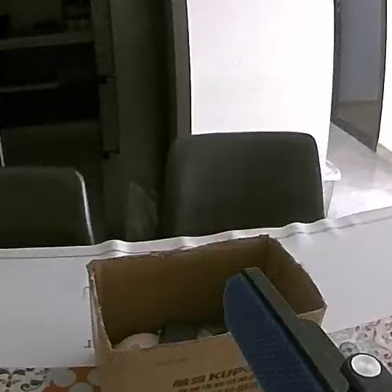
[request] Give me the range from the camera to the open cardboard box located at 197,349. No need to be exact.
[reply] Somewhere near 0.4 meters.
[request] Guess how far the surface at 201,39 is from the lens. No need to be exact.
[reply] The depth is 1.5 meters.
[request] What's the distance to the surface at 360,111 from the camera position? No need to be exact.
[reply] 3.8 meters, roughly.
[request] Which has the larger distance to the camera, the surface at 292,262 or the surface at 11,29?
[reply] The more distant is the surface at 11,29.
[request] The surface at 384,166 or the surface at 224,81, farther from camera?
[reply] Farther: the surface at 384,166
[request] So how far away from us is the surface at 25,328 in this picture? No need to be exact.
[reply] I'd say 0.6 meters.
